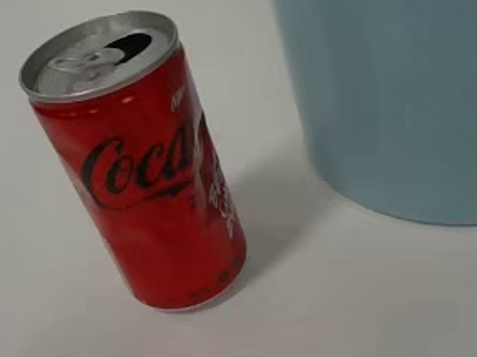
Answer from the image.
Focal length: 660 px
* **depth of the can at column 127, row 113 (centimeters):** 19.7
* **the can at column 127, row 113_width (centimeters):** 4.8
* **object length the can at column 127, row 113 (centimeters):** 11.0
